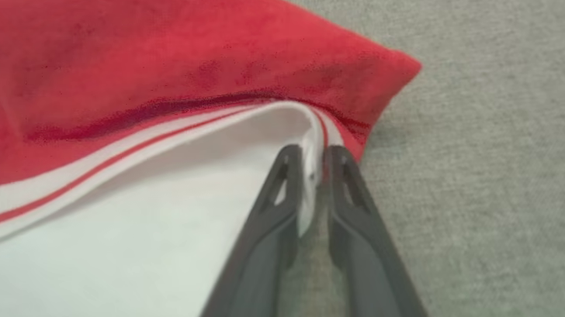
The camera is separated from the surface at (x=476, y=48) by 13 centimetres.
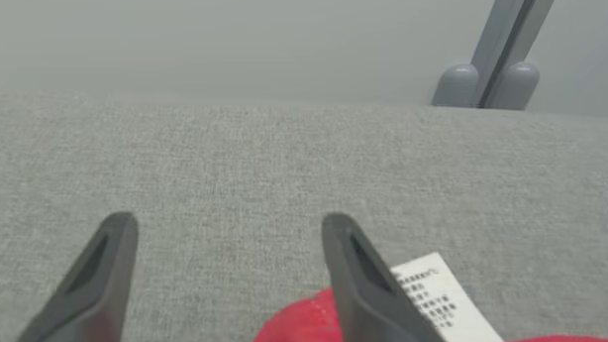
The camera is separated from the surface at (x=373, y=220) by 18 centimetres.
